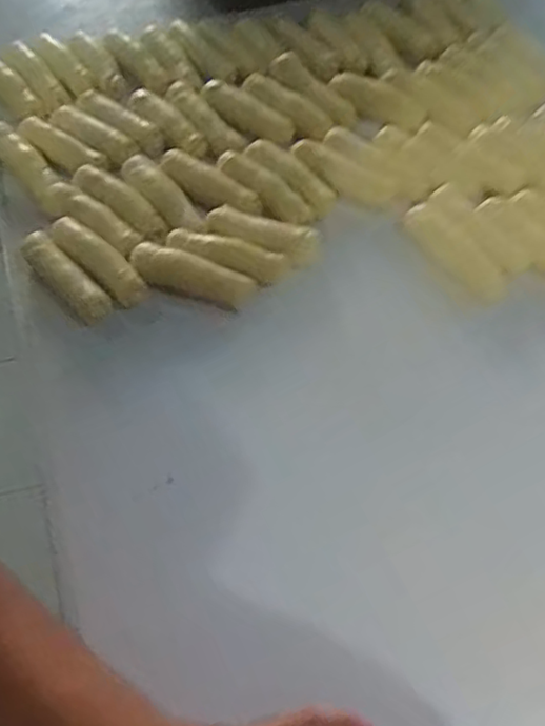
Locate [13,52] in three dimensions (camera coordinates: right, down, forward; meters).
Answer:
(-0.263, -0.314, 0.711)

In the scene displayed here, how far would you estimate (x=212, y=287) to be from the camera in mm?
560

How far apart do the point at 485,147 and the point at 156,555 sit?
1.559ft

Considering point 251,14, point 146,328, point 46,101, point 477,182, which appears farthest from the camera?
point 251,14

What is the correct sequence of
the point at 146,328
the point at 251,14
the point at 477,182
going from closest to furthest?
1. the point at 146,328
2. the point at 477,182
3. the point at 251,14

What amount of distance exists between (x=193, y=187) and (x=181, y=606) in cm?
38.3

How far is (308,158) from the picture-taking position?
2.106 ft

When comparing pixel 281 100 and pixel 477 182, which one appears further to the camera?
pixel 281 100

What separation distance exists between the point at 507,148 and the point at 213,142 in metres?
0.262

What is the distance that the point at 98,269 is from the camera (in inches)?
21.96

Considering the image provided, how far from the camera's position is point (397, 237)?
604 mm

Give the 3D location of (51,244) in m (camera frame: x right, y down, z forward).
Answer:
(-0.184, -0.098, 0.577)

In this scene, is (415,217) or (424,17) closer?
(415,217)

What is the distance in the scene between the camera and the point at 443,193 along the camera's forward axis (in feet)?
2.041

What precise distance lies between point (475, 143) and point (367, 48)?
0.152 metres

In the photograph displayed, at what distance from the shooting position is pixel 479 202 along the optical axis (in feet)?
2.042

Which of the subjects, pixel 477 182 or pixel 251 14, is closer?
pixel 477 182

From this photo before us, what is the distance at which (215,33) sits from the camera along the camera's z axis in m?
0.740

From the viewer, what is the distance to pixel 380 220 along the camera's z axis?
2.011ft

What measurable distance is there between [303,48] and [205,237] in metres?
0.251

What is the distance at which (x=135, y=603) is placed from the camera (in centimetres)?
65.6

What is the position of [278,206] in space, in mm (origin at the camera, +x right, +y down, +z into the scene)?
(4, -133, 613)

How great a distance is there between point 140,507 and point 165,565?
2.34 inches
